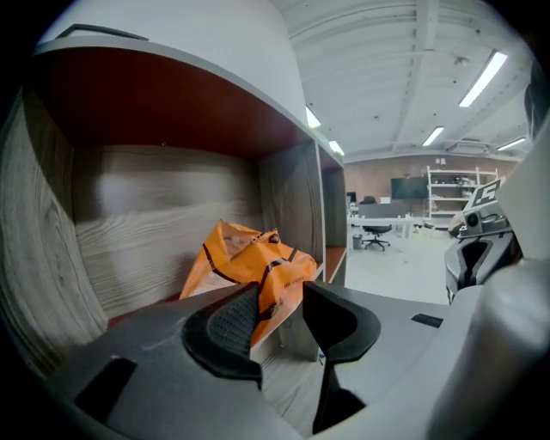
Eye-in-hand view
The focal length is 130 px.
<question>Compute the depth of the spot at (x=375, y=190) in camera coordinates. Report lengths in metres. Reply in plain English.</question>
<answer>3.891 m, roughly.</answer>
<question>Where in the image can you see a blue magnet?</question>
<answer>This photo doesn't show any blue magnet.</answer>
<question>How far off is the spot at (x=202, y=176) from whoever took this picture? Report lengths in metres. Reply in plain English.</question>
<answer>The spot at (x=202, y=176) sits about 0.176 m away.</answer>
